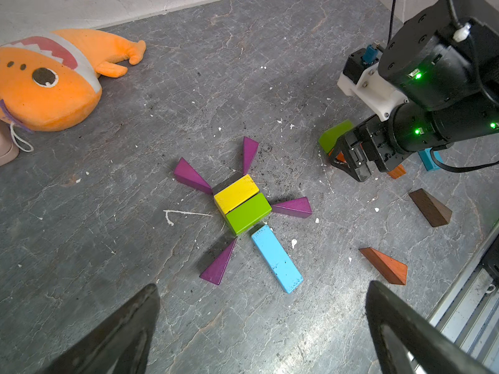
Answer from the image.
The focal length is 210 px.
The Euclidean distance from the gripper fingertips to the yellow brick @ [235, 192] is 0.206 meters.
The gap from the gripper tips to the green brick @ [247, 212] is around 0.193 meters.
Along the gripper's pointing direction, the light-blue bar @ [276, 258] lies ahead of the fingertips by 0.147 meters.
To bring the tool in line with the light-blue bar @ [276, 258], nudge it right.
